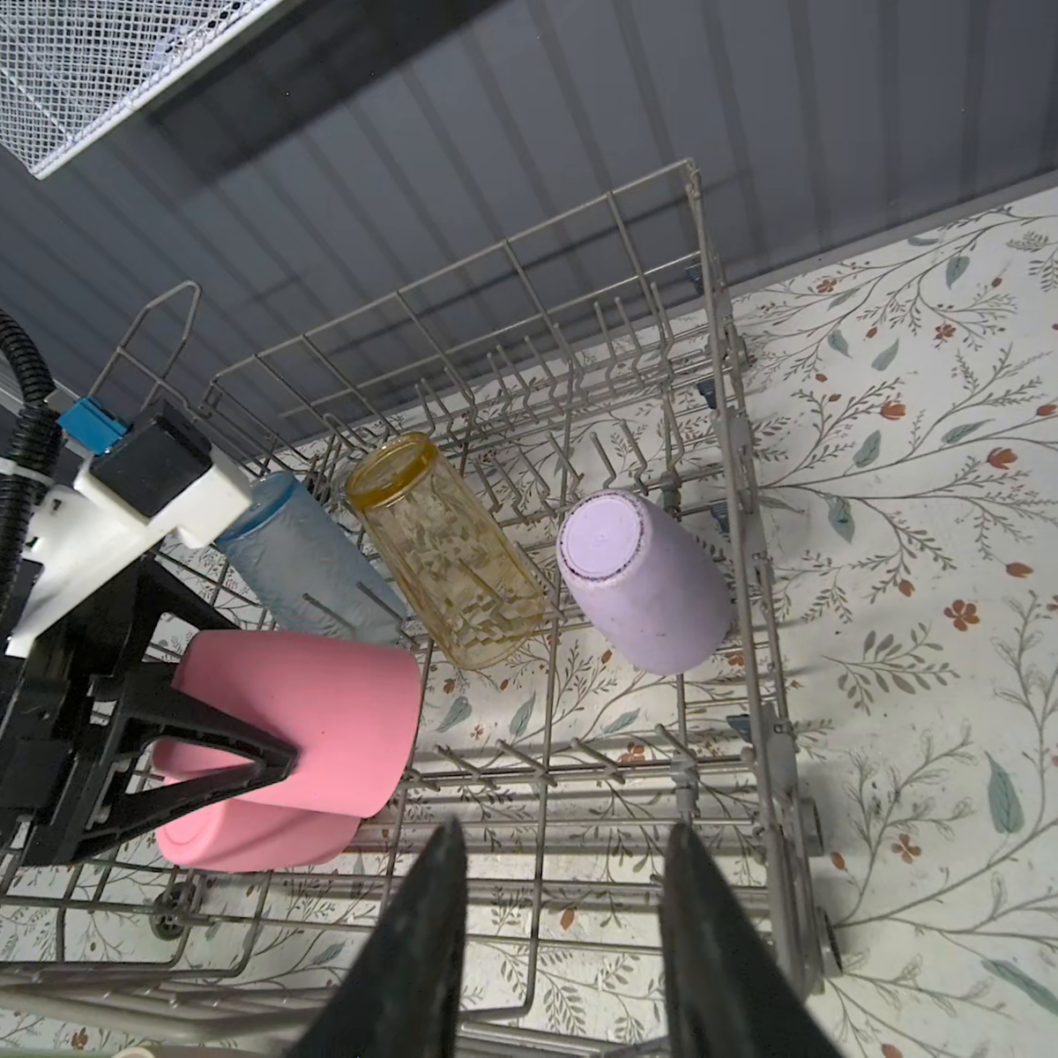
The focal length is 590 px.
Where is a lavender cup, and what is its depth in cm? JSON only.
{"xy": [644, 578], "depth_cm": 28.1}
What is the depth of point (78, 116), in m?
0.39
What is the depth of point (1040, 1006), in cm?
25.1
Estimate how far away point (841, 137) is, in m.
0.48
